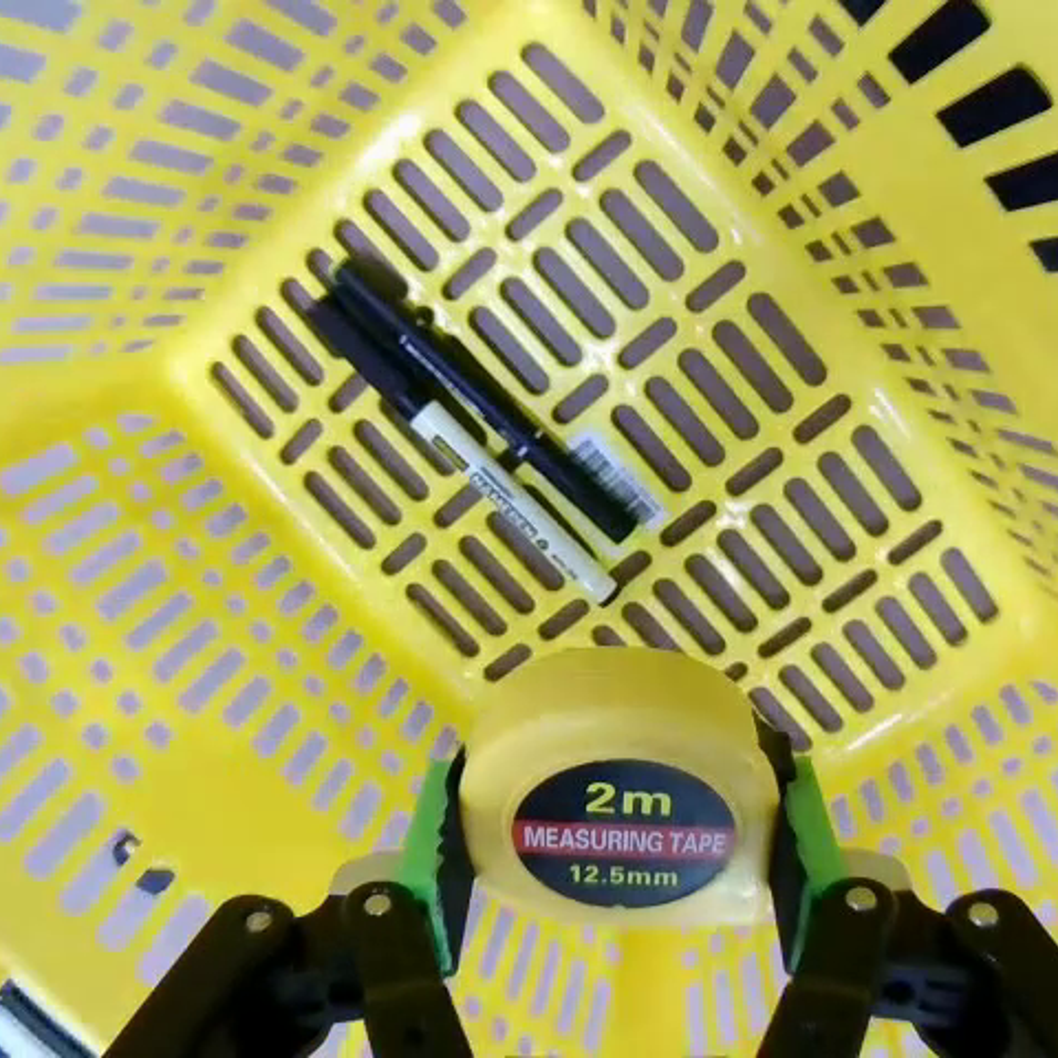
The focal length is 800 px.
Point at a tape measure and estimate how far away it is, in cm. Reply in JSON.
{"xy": [618, 792], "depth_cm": 11.9}
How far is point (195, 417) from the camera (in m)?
0.258
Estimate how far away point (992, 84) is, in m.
0.085
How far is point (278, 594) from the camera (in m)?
0.250
